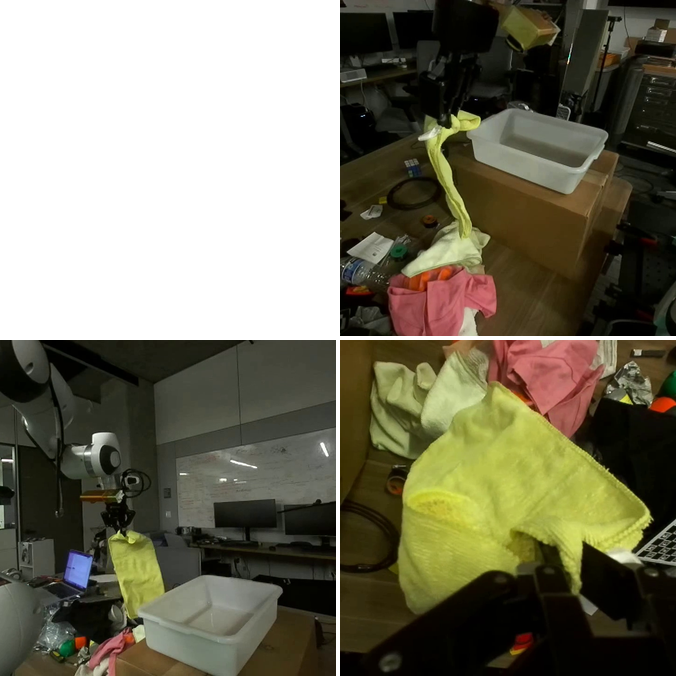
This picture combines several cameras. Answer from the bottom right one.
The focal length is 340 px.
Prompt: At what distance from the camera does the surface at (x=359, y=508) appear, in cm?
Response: approximately 73.8 cm

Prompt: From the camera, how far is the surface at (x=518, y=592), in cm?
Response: approximately 12.0 cm

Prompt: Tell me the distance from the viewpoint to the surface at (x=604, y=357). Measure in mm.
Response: approximately 597 mm

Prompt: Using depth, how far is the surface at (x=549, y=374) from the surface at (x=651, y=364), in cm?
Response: approximately 23.2 cm

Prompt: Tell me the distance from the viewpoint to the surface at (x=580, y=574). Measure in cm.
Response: approximately 13.7 cm

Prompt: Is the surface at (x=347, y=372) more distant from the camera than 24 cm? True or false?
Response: true

